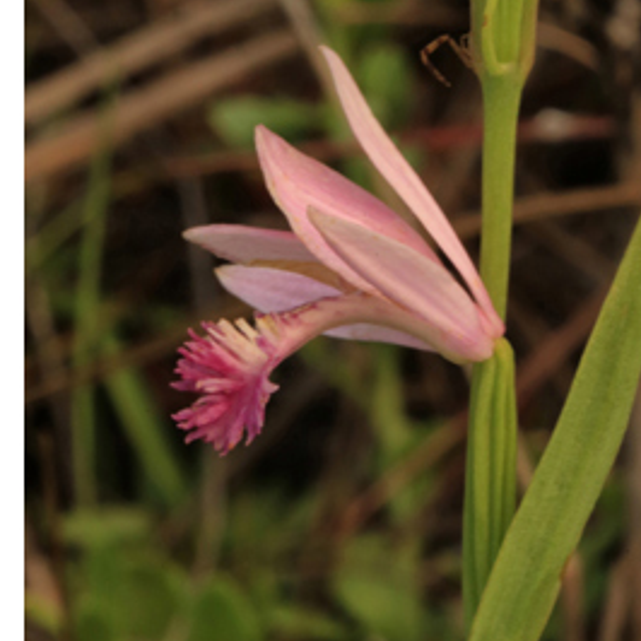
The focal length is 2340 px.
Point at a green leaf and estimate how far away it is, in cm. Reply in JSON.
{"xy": [574, 461], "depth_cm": 19.0}
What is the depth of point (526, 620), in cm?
19.3
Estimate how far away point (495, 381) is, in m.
0.193
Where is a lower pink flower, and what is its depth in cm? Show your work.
Location: (328, 280)
Endpoints: (174, 415), (430, 193)
Size in pixels = √((430 − 174)² + (415 − 193)²) = 339 px
Actual size ≈ 2.8 cm
Distance = focal length × actual size / size in pixels = 2340 × 2.8 / 339 = 19.3 cm
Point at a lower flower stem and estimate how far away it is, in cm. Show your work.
Location: (502, 360)
Endpoints: (468, 625), (507, 75)
Size in pixels = √((507 − 468)² + (625 − 75)²) = 551 px
Actual size ≈ 4.5 cm
Distance = focal length × actual size / size in pixels = 2340 × 4.5 / 551 = 19.1 cm
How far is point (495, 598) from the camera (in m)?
0.193
